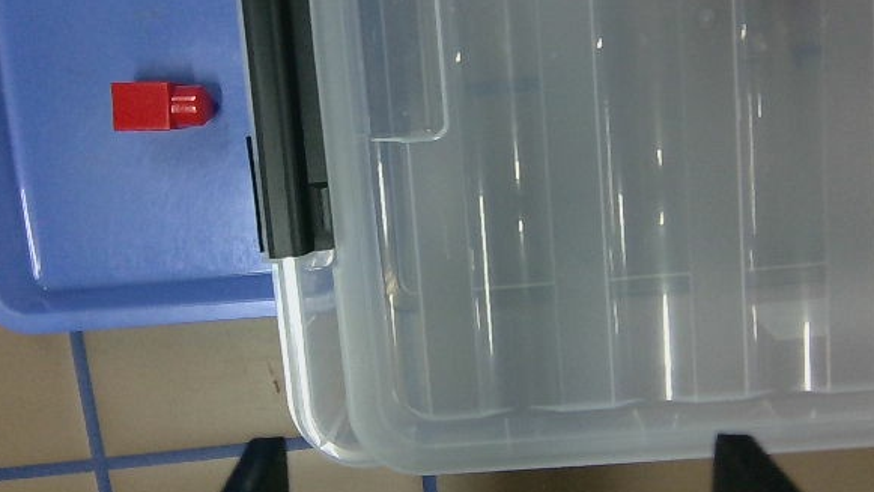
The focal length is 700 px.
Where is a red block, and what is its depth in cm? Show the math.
Pixel: (143, 106)
Edges: (163, 82), (163, 130)
Size in the image = 130 - 82 = 48 px
Real size ≈ 3.1 cm
Depth = focal length · real size / size in the image = 700 · 3.1 / 48 = 45.2 cm
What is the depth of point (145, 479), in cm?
51.3
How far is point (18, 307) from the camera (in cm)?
47.3
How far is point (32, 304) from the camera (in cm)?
47.9
